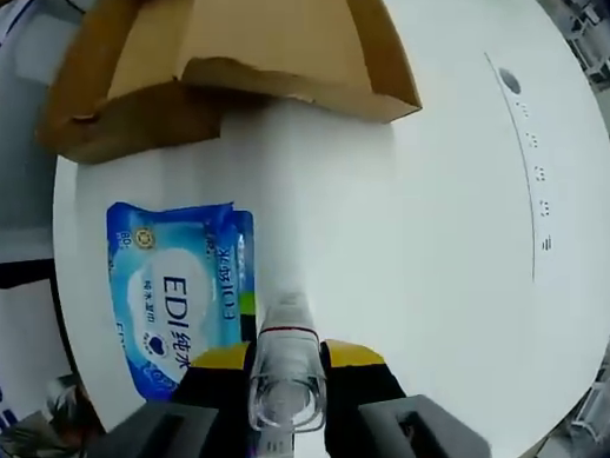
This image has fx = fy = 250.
For this image, determine the depth of the spot at pixel (x=329, y=159). Use centimeters. Leave out the unit. 19.0
How far from the camera would you say the spot at pixel (x=336, y=197) is, in centimeters? Leave out the unit. 19.0
The spot at pixel (x=368, y=140) — depth, in centimeters? Leave out the unit. 19.2
The spot at pixel (x=104, y=104) or the spot at pixel (x=269, y=156): which one is farther away from the camera? spot at pixel (x=269, y=156)
What is the distance between the camera and the spot at pixel (x=470, y=93), in centimeters? Leave out the unit. 19.7
Under 10cm from the camera, the spot at pixel (x=79, y=232)? True or false? False.
